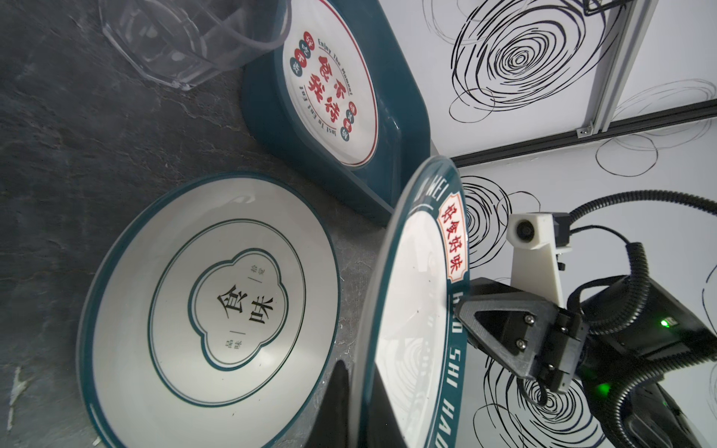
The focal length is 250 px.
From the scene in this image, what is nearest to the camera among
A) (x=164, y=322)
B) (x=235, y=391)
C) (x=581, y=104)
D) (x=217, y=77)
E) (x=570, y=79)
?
(x=164, y=322)

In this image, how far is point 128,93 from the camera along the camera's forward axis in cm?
16.1

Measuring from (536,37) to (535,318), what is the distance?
0.59 metres

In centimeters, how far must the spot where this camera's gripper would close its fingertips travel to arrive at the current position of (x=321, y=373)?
17.7

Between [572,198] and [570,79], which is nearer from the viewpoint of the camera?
[570,79]

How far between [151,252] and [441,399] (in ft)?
0.74

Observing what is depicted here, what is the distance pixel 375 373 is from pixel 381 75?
43.5cm

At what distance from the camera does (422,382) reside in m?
0.18

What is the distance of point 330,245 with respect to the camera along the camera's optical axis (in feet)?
0.90

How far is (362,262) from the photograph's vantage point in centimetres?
38.2

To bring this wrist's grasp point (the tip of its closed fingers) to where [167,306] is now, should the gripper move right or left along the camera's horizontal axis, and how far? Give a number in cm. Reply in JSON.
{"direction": "left", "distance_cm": 11.9}

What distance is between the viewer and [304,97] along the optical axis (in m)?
0.28

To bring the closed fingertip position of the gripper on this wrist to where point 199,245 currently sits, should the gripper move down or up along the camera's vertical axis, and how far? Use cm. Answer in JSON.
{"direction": "up", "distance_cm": 3.9}

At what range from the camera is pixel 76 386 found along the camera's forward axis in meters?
0.13

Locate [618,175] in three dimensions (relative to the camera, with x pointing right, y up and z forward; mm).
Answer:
(720, 135, 684)

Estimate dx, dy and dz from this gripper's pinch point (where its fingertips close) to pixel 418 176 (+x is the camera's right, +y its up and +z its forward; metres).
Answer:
(0.030, 0.073, 0.022)

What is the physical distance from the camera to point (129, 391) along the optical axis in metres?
0.14

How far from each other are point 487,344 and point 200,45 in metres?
0.28

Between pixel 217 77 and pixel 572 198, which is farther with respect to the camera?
pixel 572 198

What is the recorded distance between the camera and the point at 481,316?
0.746ft

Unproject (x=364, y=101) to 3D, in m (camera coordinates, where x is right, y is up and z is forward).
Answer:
(0.012, 0.179, 0.379)

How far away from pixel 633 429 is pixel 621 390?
0.03 meters

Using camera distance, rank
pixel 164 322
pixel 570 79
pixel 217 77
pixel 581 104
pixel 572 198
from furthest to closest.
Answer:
pixel 572 198 → pixel 581 104 → pixel 570 79 → pixel 217 77 → pixel 164 322

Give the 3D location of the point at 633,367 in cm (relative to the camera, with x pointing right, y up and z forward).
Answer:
(25.9, -12.1, 23.2)

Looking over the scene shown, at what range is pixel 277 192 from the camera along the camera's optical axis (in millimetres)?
221

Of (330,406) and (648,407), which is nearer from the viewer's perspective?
(330,406)

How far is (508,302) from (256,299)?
0.21 m
